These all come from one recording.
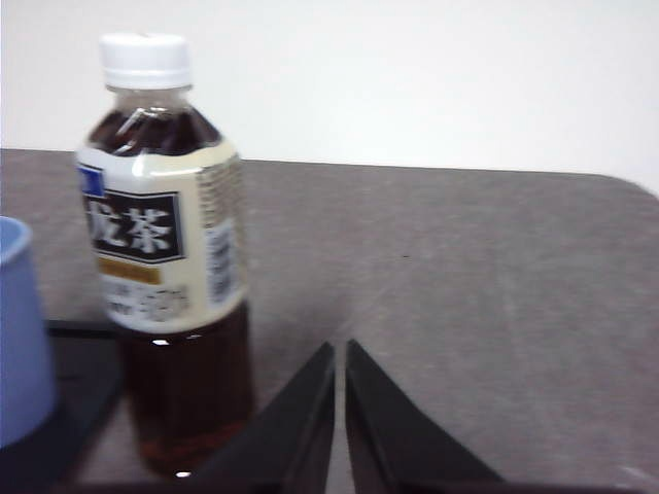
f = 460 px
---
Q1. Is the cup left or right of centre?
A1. left

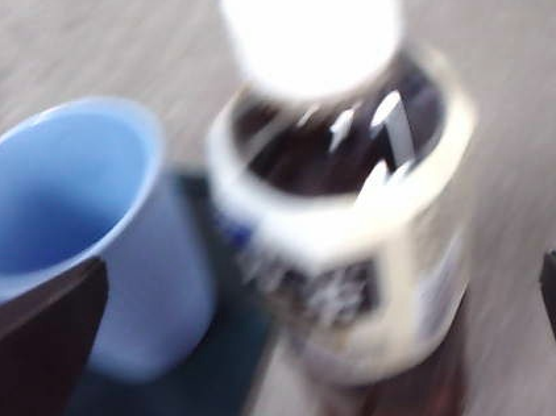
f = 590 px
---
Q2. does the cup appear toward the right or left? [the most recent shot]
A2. left

